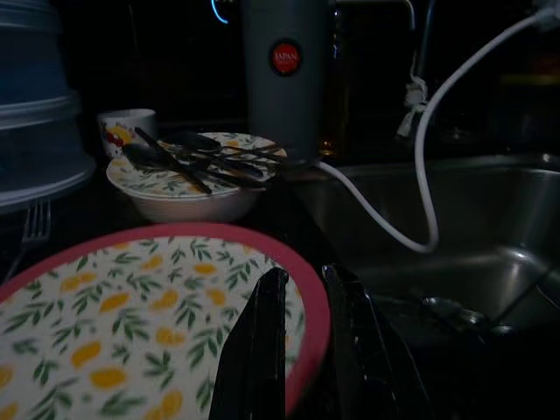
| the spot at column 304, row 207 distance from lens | 42 centimetres. |
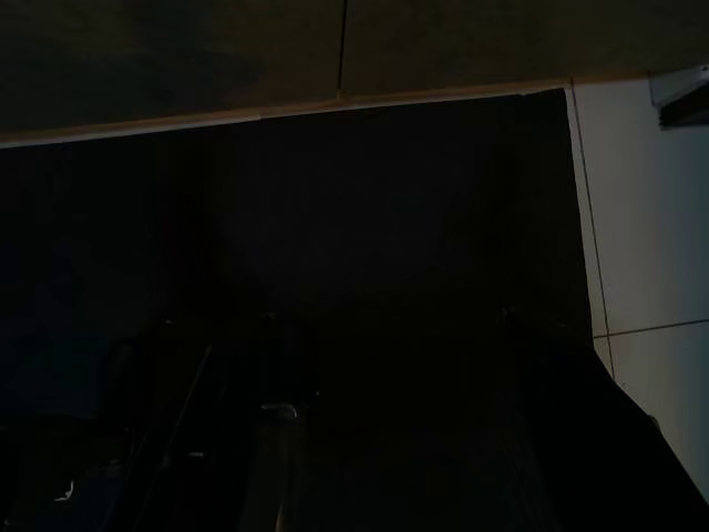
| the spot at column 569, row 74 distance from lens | 64 centimetres. |
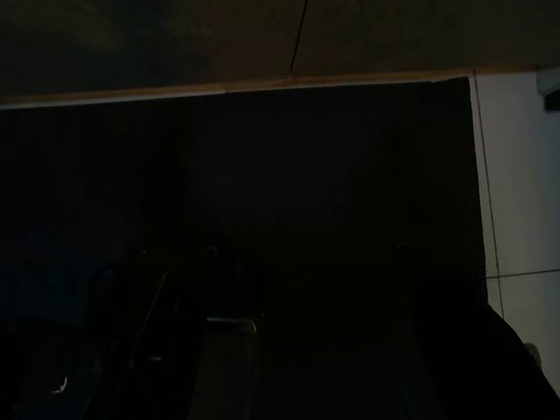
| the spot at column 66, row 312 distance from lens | 62 centimetres. |
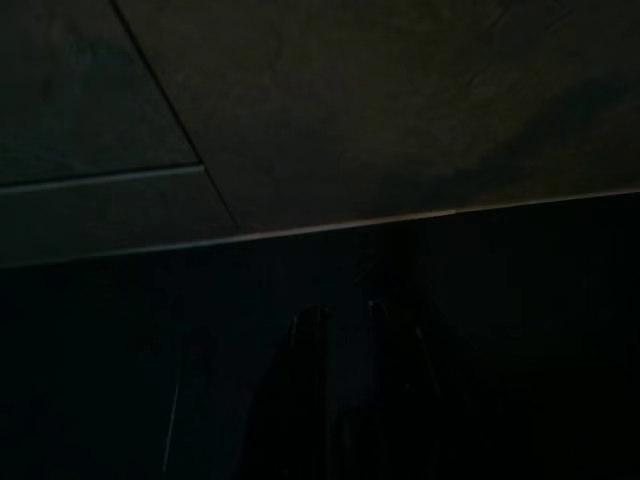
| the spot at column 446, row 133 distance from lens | 43 centimetres. |
